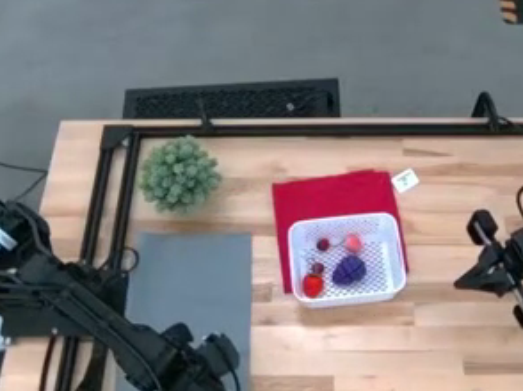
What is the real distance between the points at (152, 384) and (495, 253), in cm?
51.6
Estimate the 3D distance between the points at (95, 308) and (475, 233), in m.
0.581
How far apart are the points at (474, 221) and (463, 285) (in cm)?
11.6
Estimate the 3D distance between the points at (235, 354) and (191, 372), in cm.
12.5
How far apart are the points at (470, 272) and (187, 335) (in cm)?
46.0
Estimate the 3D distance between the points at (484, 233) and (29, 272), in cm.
63.8
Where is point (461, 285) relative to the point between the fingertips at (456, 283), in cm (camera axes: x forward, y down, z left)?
-0.7, 0.2, -0.7
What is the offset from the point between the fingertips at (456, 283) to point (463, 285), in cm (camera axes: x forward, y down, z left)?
-0.7, 0.2, -0.9
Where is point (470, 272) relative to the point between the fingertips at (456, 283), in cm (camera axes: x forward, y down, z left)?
-0.1, -1.6, -2.1
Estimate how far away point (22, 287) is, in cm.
64.0
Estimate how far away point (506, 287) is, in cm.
84.6
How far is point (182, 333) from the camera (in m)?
0.914
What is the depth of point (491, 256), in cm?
85.5
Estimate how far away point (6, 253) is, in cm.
68.1
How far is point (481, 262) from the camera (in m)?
0.861
